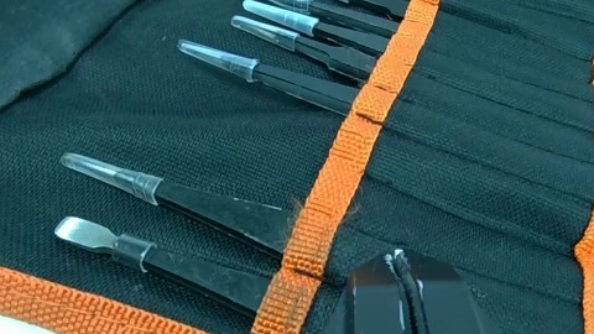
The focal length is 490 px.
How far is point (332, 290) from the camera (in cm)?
10.6
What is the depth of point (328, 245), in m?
0.11
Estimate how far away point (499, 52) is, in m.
0.18
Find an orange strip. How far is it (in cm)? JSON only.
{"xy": [288, 299], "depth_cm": 10.3}
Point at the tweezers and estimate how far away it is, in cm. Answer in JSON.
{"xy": [332, 95], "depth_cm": 14.5}
